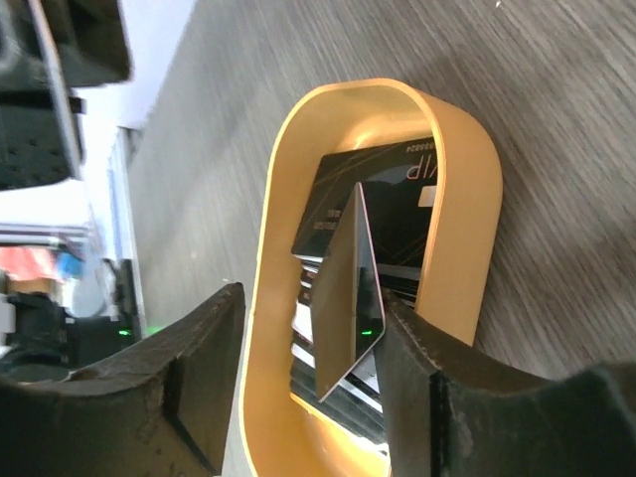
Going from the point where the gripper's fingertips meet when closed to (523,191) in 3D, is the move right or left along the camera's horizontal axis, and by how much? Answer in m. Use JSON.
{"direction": "right", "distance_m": 0.077}

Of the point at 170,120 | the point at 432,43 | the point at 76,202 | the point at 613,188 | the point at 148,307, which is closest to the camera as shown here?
the point at 613,188

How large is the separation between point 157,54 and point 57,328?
1.095ft

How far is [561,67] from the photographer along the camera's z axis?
5.69 inches

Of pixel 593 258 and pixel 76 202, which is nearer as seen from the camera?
pixel 593 258

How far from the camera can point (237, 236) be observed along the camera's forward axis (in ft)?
1.07

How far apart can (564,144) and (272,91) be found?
20.1 cm

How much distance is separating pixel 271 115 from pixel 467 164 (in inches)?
7.32

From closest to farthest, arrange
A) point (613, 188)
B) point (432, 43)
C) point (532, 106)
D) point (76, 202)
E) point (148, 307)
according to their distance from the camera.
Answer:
point (613, 188)
point (532, 106)
point (432, 43)
point (148, 307)
point (76, 202)

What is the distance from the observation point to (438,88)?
185mm

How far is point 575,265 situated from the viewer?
0.14 meters

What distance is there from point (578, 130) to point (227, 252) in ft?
0.85

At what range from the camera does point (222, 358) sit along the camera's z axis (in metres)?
0.11

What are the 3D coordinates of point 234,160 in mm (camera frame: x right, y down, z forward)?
(-66, -61, 336)

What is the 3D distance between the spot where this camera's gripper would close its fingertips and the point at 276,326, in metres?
0.08

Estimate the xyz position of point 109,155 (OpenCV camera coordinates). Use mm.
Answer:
(-329, -131, 675)

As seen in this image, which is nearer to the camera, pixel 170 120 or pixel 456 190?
pixel 456 190

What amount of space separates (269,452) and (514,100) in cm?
19.6

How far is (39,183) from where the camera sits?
282 mm

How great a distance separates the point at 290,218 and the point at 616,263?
0.14m

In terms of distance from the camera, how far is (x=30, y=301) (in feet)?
1.50

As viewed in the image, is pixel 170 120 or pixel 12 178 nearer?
pixel 12 178

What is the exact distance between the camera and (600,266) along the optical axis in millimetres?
133

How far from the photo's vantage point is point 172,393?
0.07 m

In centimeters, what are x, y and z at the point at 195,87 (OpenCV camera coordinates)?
(-11.7, -14.3, 40.9)

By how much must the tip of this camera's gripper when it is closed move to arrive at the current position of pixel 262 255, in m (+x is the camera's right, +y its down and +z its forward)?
(-0.023, -0.011, 0.062)

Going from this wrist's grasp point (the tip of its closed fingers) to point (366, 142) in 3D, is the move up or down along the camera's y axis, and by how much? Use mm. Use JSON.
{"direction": "up", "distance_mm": 66}
